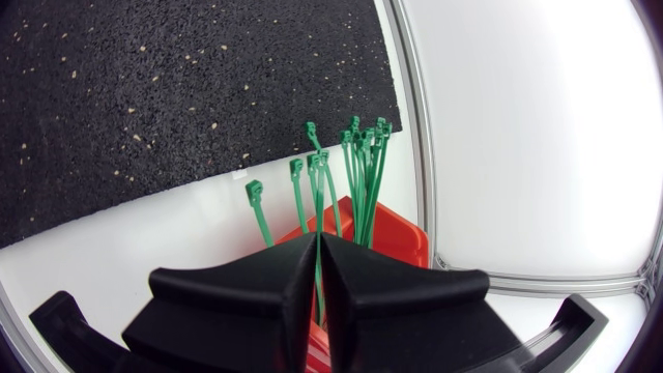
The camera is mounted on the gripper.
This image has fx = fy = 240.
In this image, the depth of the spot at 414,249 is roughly 0.210 meters.
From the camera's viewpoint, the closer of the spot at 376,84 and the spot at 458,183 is the spot at 376,84.
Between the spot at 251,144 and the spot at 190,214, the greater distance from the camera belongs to the spot at 251,144.
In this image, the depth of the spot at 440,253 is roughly 0.532 meters.
